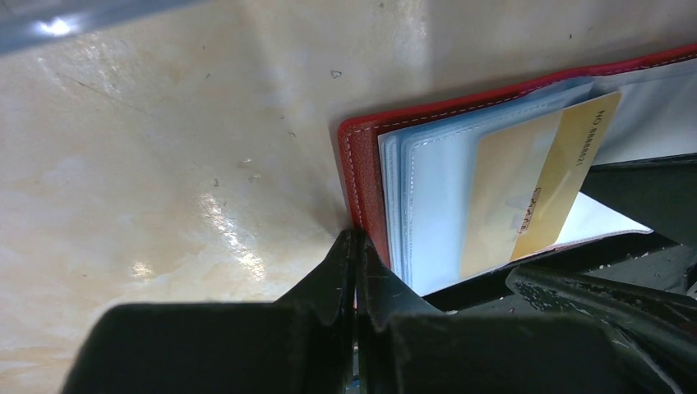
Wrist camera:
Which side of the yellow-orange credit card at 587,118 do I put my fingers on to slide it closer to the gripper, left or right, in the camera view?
Right

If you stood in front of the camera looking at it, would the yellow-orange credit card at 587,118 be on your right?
No

